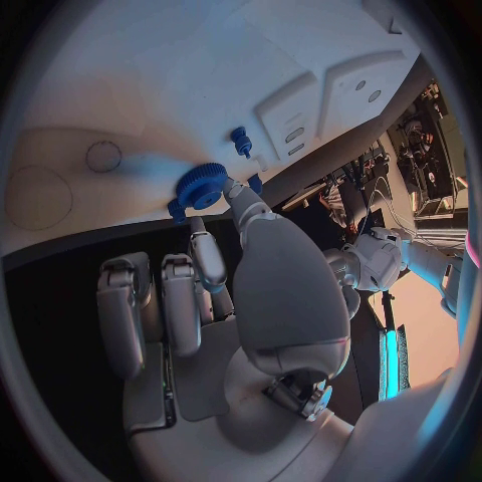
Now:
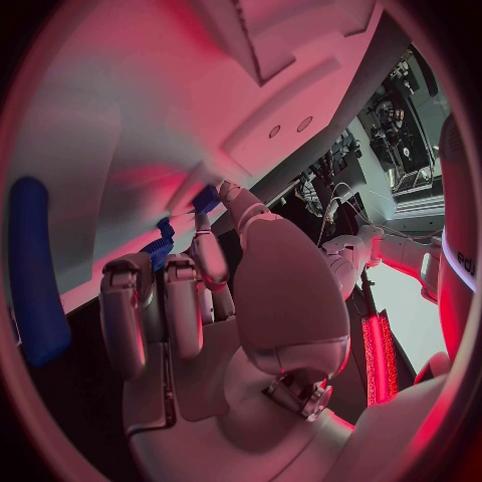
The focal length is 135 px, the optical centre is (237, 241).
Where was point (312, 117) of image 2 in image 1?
[378, 94]
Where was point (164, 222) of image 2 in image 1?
[242, 131]
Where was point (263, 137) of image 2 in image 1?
[352, 85]
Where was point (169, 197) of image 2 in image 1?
[267, 95]
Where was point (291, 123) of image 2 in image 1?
[369, 87]
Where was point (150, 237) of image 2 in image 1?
[215, 150]
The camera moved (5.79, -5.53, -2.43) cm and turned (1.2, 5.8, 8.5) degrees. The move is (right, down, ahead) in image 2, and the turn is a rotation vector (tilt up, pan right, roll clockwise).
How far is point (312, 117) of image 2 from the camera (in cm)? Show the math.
In image 1: (378, 94)
Lens distortion: too large to triangulate
Estimated depth ≈ 11.2 cm
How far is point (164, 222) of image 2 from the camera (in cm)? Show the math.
In image 1: (242, 131)
Lens distortion: too large to triangulate
Estimated depth ≈ 12.5 cm
